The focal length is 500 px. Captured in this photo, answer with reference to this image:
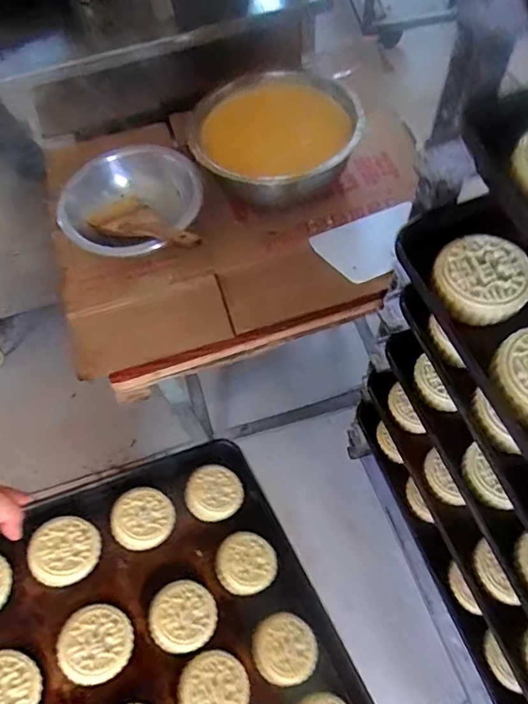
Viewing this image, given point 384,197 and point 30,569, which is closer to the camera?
point 30,569

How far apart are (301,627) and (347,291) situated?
16.09 inches

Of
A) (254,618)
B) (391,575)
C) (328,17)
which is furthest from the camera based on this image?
(328,17)

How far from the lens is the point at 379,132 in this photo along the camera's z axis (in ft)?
2.509

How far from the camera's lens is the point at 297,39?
779 millimetres

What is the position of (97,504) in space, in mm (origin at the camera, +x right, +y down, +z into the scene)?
(-201, 184, 611)

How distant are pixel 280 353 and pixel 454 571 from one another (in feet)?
2.170

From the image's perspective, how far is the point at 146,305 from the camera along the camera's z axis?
26.01 inches

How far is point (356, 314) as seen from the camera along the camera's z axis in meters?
0.639

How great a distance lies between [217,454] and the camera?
690 millimetres

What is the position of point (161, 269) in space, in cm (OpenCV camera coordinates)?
(-13.5, -10.9, 66.6)

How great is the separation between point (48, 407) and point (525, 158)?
113.3 cm

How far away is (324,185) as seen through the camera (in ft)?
2.272

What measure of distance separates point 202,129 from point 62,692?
0.694m

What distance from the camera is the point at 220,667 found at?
1.793 feet

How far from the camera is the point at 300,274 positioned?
2.150 ft

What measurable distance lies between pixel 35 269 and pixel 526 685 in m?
1.317

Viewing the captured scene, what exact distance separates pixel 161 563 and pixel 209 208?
1.514 feet

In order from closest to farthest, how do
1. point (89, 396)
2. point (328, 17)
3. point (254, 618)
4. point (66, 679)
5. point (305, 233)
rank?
point (66, 679), point (254, 618), point (305, 233), point (89, 396), point (328, 17)

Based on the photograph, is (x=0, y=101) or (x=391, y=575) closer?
(x=0, y=101)

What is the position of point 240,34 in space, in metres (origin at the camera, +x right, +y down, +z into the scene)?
(-0.035, -0.468, 0.742)

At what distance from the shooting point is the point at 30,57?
0.734 meters
